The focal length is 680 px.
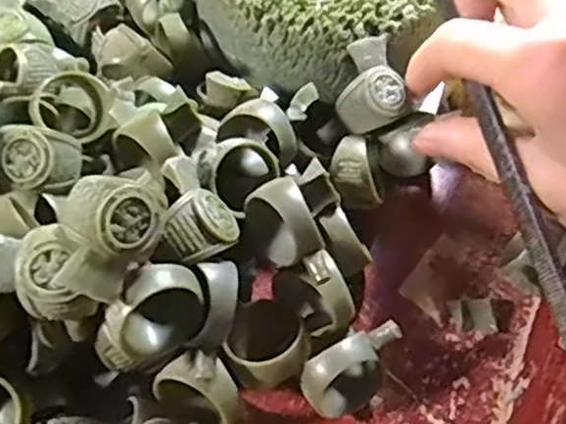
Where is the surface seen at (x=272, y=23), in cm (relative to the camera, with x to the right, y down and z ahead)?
(-0.4, -6.8, 23.9)

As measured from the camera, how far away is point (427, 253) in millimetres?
238

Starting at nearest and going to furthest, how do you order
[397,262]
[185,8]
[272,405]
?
[272,405] → [397,262] → [185,8]

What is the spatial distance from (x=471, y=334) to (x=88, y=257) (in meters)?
0.125

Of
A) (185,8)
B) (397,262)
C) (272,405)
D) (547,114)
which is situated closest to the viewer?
(547,114)

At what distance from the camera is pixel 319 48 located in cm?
24.1

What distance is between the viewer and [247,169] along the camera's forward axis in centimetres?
23.4

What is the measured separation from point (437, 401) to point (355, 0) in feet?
0.455

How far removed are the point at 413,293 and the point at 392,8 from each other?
10.1 cm

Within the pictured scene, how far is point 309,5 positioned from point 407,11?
0.035 meters

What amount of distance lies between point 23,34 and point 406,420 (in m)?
0.196

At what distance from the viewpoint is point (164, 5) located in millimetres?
268

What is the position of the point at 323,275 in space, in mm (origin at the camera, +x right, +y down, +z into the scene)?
(12, 18, 194)

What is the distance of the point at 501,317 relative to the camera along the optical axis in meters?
0.225

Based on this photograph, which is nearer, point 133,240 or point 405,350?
point 133,240

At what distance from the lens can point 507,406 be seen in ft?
0.695

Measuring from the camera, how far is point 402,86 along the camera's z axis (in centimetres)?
23.0

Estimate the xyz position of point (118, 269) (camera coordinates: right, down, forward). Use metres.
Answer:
(-0.041, 0.014, 0.173)

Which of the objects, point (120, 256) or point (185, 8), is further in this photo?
point (185, 8)

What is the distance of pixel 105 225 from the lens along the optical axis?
0.558ft

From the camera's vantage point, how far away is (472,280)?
0.233 m

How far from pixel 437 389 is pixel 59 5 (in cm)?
20.1
